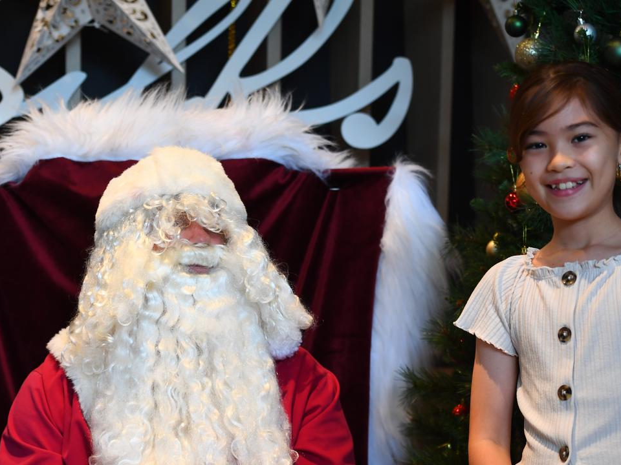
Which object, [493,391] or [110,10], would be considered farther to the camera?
[110,10]

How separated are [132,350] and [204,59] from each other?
5.35 ft

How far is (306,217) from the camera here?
238 centimetres

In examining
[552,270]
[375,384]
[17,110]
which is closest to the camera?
[552,270]

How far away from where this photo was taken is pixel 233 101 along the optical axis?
2.43 m

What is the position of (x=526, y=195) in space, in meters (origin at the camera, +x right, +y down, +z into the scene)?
(0.53, -0.09, 1.89)

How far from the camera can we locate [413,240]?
7.61 feet

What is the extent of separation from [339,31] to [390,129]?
606 millimetres

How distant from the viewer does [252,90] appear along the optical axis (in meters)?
2.93

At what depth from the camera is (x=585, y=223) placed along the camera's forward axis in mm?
1559

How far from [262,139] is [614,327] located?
1.24 m

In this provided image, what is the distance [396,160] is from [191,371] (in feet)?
3.19

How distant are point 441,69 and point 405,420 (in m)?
1.57

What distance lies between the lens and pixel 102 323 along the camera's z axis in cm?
183

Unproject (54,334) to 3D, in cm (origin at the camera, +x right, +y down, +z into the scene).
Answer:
(-76, 30, 231)

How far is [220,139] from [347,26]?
1.20 metres

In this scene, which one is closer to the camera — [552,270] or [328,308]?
[552,270]

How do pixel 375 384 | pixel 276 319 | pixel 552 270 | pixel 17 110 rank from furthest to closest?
pixel 17 110
pixel 375 384
pixel 276 319
pixel 552 270

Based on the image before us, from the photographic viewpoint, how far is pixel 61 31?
273 centimetres

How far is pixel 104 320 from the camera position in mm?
1832

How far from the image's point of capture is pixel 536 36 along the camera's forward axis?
6.36 ft

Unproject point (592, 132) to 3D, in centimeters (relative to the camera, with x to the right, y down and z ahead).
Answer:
(56, -20, 150)
